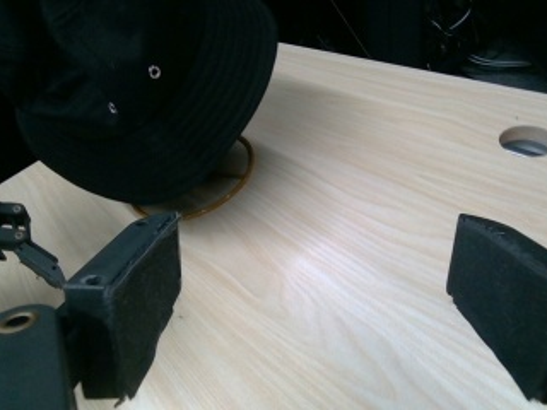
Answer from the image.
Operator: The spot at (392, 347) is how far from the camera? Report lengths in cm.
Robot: 25.2 cm
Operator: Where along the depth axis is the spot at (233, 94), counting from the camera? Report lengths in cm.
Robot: 30.6 cm
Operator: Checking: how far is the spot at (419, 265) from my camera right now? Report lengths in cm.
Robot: 28.8 cm
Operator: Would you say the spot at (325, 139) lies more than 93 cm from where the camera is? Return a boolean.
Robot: False
